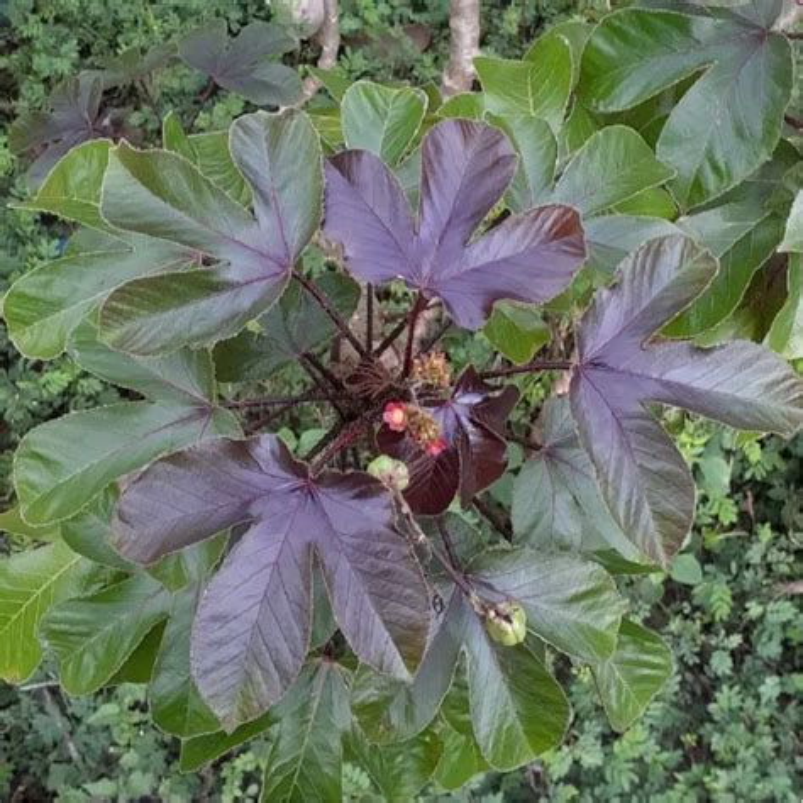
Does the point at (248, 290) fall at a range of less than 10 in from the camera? no
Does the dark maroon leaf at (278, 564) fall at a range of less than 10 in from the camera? no
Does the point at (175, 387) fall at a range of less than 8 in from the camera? no
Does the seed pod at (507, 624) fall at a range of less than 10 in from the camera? no
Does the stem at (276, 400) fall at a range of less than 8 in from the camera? no
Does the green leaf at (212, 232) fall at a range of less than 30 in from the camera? yes
